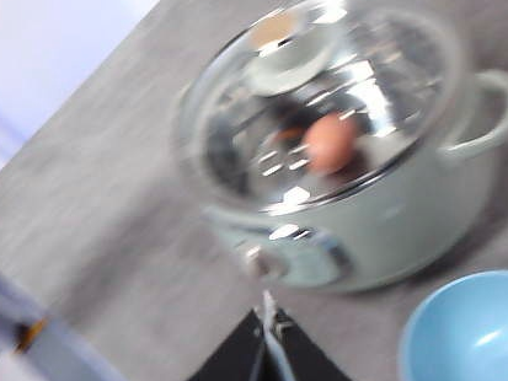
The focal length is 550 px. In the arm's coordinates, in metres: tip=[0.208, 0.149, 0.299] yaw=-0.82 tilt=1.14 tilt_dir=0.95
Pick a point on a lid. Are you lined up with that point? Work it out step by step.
Lid: at (327, 90)
Spot straight below the gripper: below the picture
Error right in the picture ≈ -0.020 m
Error up in the picture ≈ 0.357 m
Picture right, in the arm's axes = (cos(yaw), sin(yaw)) = (cos(-0.82), sin(-0.82)) = (0.682, -0.731)
Picture up, in the arm's axes = (-sin(yaw), cos(yaw)) = (0.731, 0.682)
Move = error right × picture right + error up × picture up = -0.020 × (0.682, -0.731) + 0.357 × (0.731, 0.682) = (0.247, 0.258) m
Goal = tip + move = (0.208, 0.149) + (0.247, 0.258) = (0.455, 0.407) m
Distance to move = √(0.247² + 0.258²) = 0.357 m
Lined up (within 0.02 m)? 0.357 ≥ 0.02, so no
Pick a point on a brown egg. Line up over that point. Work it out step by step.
Brown egg: at (330, 137)
Spot straight below the gripper: below the picture
Error right in the picture ≈ -0.021 m
Error up in the picture ≈ 0.287 m
Picture right, in the arm's axes = (cos(yaw), sin(yaw)) = (cos(-0.82), sin(-0.82)) = (0.682, -0.731)
Picture up, in the arm's axes = (-sin(yaw), cos(yaw)) = (0.731, 0.682)
Move = error right × picture right + error up × picture up = -0.021 × (0.682, -0.731) + 0.287 × (0.731, 0.682) = (0.195, 0.211) m
Goal = tip + move = (0.208, 0.149) + (0.195, 0.211) = (0.403, 0.360) m
Distance to move = √(0.195² + 0.211²) = 0.287 m
Lined up to begin with (within 0.02 m)? 0.287 ≥ 0.02, so no
